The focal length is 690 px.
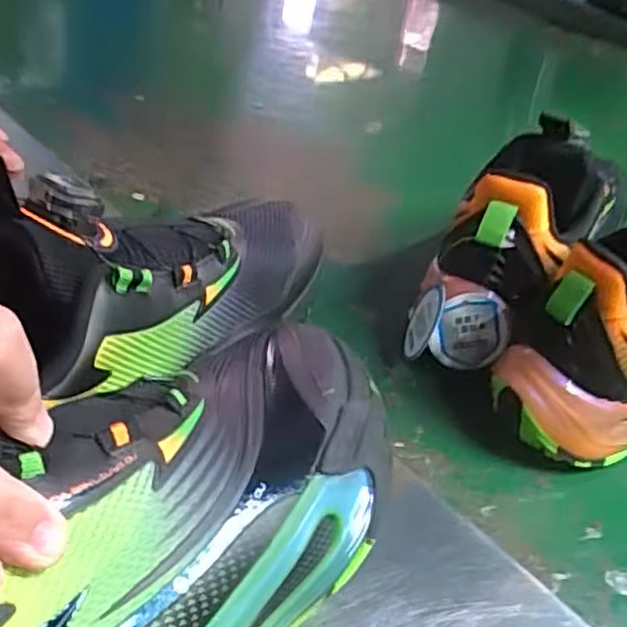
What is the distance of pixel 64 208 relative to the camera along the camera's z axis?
268 mm

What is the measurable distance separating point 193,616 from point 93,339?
116 mm

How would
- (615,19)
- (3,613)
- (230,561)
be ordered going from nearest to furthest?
(3,613)
(230,561)
(615,19)

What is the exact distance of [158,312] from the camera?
0.953ft

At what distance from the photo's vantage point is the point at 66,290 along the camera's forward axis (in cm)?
25.5

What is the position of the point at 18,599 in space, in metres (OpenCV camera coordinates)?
(-0.076, 0.072, 0.158)

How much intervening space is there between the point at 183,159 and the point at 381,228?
0.22m

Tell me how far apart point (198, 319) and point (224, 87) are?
849 mm

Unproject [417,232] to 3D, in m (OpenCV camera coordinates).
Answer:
(0.083, -0.059, 0.618)

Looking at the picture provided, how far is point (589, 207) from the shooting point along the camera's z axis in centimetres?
46.8

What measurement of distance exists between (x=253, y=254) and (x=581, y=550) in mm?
239

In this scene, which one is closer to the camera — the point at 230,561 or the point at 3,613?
the point at 3,613

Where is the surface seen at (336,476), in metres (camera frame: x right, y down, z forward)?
(0.008, 0.057, 0.234)

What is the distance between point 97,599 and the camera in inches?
6.75

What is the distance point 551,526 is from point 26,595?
1.010 feet

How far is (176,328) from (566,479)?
0.852 ft

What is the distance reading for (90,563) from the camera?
0.575 ft

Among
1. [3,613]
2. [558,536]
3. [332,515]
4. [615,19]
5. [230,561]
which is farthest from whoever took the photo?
[615,19]

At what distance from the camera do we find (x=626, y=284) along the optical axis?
365mm

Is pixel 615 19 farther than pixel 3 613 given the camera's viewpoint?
Yes

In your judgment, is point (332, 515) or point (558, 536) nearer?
point (332, 515)

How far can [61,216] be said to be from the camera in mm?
268

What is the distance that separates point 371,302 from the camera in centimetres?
55.6
